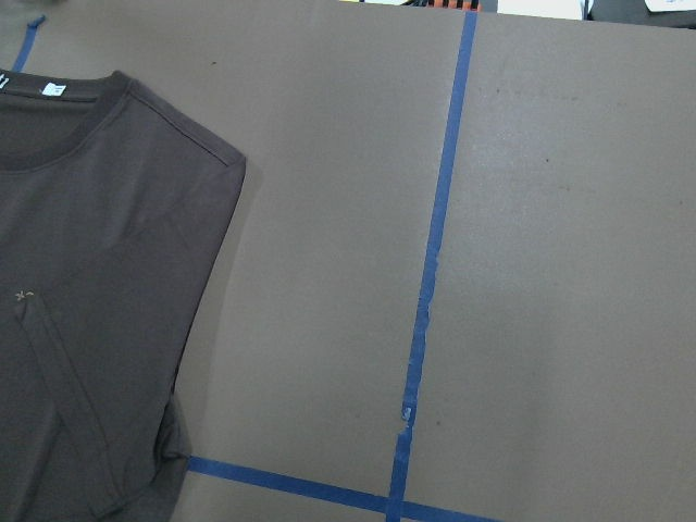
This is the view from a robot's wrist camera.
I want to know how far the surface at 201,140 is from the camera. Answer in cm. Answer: It's roughly 42.2 cm from the lens.
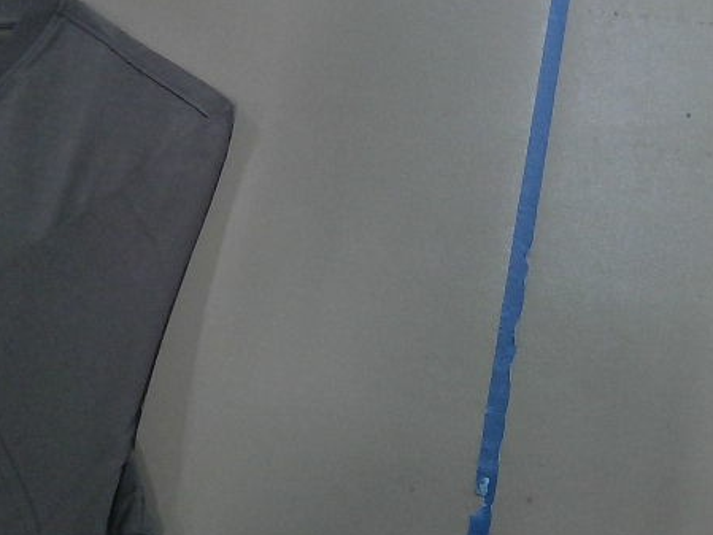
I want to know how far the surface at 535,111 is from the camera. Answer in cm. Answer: It's roughly 39.3 cm from the lens.
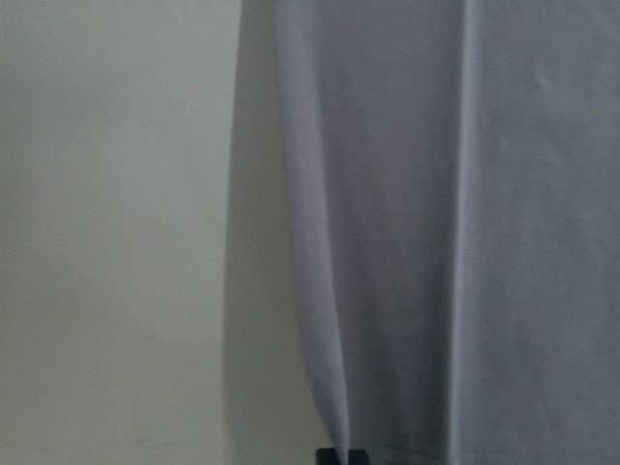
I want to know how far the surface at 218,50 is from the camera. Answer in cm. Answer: It's roughly 20.2 cm from the lens.
